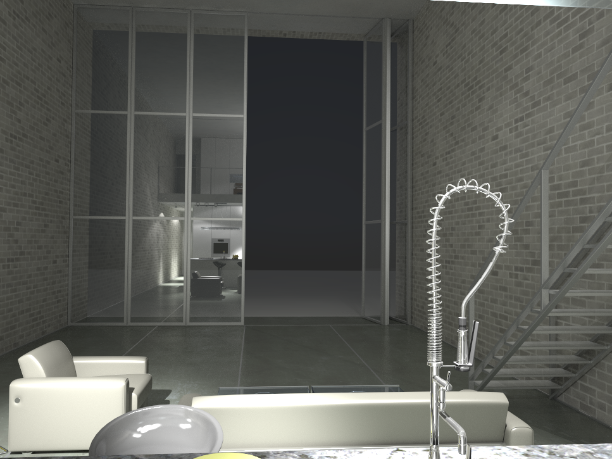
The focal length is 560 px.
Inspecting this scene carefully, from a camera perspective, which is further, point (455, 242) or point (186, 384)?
point (455, 242)

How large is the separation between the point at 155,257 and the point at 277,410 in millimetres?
7903

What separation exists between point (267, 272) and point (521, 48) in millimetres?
24084

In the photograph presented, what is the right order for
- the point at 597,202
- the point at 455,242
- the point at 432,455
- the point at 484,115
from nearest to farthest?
the point at 432,455 < the point at 597,202 < the point at 484,115 < the point at 455,242

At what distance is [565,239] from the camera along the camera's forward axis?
560 centimetres

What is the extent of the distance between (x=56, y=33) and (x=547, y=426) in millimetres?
9424

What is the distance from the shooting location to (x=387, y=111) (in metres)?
11.0

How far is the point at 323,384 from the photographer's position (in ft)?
20.5

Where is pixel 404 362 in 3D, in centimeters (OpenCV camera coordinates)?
(130, 176, 745)

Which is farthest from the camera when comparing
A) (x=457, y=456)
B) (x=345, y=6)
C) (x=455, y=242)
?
(x=345, y=6)

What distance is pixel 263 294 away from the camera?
17.0 metres

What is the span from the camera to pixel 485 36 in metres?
7.60

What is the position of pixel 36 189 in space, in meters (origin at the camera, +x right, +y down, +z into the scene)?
(-4.24, -0.63, 8.80)

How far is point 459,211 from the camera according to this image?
8.47 metres

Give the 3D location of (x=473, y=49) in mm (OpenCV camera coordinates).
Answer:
(2390, -2570, 8007)

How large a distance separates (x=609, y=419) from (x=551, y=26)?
3.91m

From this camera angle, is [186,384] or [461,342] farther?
[186,384]

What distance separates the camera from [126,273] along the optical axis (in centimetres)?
1044

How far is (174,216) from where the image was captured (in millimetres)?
10565

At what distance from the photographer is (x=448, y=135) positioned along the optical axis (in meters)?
9.01

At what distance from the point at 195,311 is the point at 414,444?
7.83m

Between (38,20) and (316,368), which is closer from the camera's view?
(316,368)

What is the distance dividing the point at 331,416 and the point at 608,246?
2.05 meters
